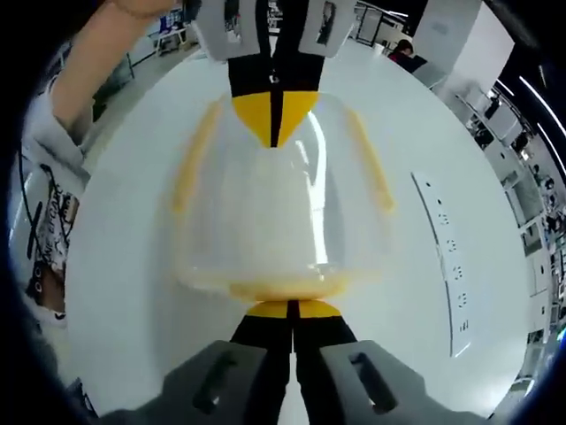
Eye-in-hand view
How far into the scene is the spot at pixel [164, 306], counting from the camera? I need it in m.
The camera is 0.128 m from the spot at pixel [164, 306].
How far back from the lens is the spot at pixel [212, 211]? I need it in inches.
Looks like 7.0 in.
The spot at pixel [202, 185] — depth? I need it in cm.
The depth is 18.8 cm.
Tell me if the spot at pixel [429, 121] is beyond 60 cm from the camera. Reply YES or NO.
NO
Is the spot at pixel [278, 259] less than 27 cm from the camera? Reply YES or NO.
YES
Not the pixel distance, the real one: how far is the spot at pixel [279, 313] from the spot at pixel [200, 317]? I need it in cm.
Somewhere around 9.7 cm.
